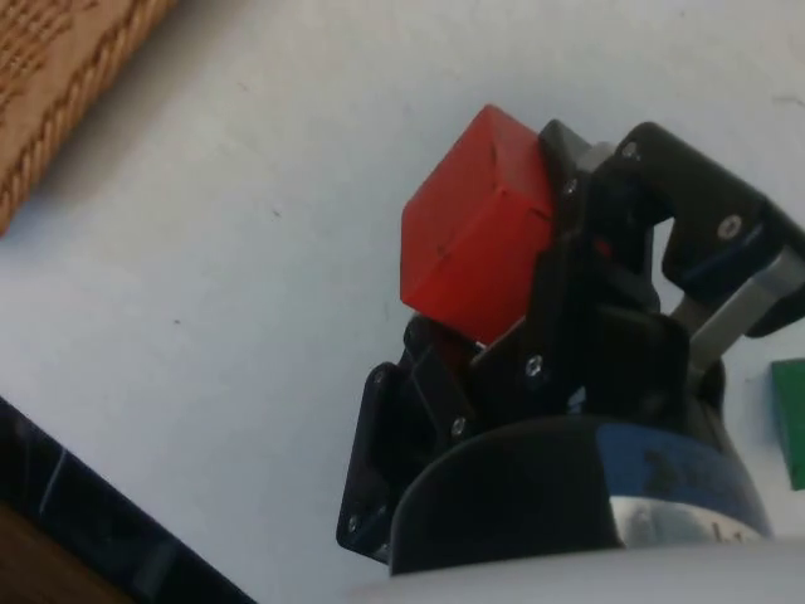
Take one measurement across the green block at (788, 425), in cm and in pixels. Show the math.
Real span ≈ 5.7 cm
Edge pixels: (788, 360), (788, 467)
Apparent span = 467 - 360 = 107 px
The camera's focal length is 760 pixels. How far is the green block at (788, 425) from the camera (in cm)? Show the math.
Distance = focal length * real span / apparent span = 760 * 5.7 / 107 = 40.5 cm
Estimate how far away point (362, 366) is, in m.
0.475
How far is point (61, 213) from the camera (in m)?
0.446
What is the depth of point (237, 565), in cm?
63.7
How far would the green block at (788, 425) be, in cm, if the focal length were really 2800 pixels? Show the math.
Distance = focal length * real span / apparent span = 2800 * 5.7 / 107 = 149.2 cm
